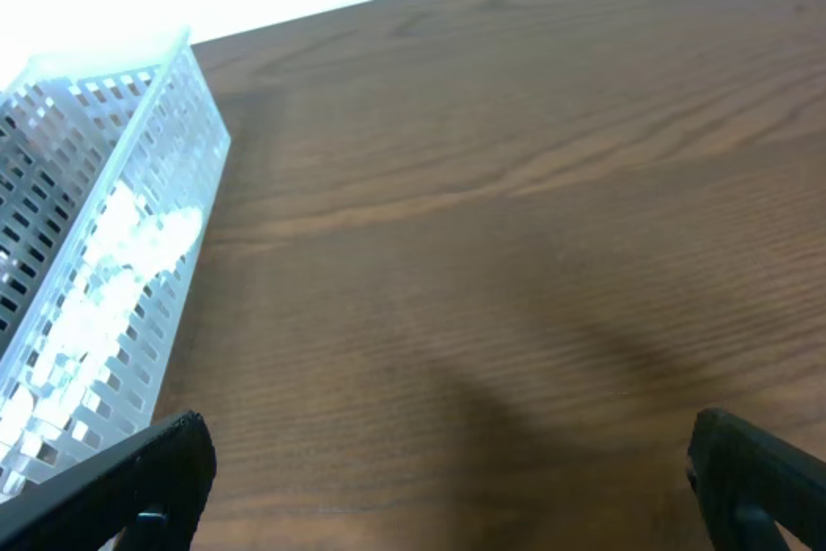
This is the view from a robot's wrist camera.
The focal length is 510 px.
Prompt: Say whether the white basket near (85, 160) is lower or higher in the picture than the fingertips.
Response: In the picture, the white basket near (85, 160) appears higher than the fingertips.

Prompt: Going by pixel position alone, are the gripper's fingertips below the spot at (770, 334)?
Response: Yes.

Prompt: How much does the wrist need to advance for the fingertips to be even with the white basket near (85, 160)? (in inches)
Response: The white basket near (85, 160): 12.4 inches.

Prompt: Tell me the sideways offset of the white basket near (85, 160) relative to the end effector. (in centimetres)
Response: Estimate: 27.7 centimetres to the left.

